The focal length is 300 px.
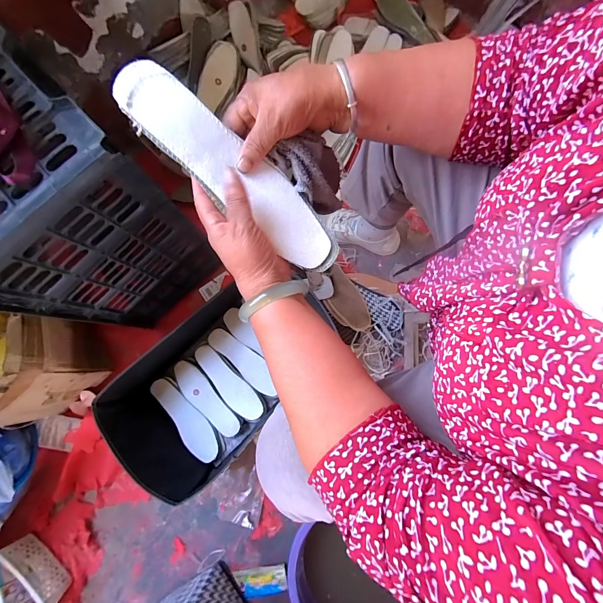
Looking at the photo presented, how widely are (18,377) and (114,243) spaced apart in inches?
12.64

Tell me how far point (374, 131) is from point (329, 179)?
0.073 m

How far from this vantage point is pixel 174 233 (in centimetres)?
59.0

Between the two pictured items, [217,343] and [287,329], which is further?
[217,343]

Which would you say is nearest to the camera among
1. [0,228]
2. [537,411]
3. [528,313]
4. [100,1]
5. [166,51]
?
[537,411]

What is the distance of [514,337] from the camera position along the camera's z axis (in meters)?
0.190

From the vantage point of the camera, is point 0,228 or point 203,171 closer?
point 203,171

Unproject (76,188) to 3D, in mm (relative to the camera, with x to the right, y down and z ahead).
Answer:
(-280, -140, 374)

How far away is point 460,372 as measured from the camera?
0.236 m

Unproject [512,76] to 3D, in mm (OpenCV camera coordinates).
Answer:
(191, -204, 272)

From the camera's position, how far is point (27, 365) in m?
0.566

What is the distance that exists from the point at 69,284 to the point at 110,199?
16.3cm

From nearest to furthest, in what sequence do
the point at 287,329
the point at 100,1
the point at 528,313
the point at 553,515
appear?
the point at 553,515
the point at 528,313
the point at 287,329
the point at 100,1

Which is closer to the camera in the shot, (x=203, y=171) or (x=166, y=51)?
(x=203, y=171)

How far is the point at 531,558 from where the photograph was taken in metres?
0.136

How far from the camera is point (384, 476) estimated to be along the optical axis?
21.9 centimetres

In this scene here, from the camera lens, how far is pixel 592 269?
0.585ft

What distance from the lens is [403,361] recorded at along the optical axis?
760 mm

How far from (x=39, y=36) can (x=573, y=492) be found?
100.5 cm

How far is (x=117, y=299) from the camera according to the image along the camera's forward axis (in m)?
0.613

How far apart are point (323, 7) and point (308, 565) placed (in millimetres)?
1523

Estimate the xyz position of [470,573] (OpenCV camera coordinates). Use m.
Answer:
(0.086, 0.137, 0.152)

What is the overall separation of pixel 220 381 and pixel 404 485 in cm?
60.1
